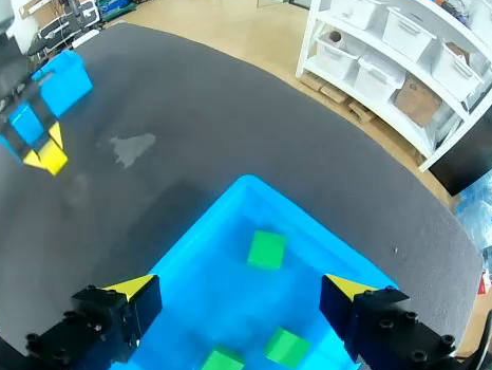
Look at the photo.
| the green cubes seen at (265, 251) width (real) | 3.1 centimeters. |
